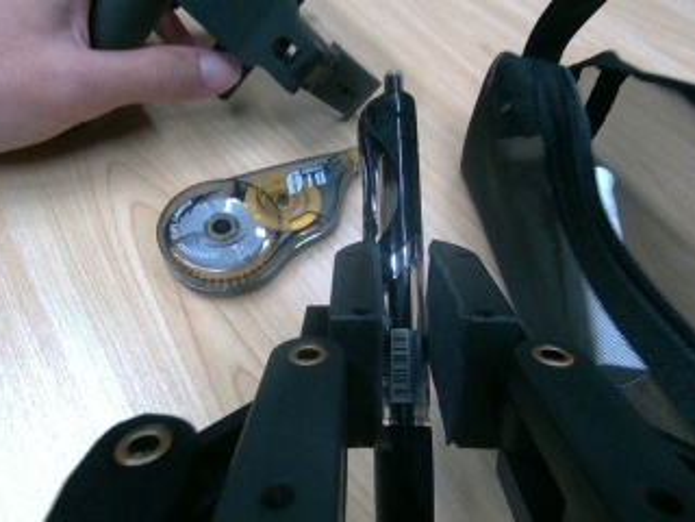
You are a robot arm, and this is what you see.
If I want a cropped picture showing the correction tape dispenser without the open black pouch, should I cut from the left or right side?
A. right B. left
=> A.
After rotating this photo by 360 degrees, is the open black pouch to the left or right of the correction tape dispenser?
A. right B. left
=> A.
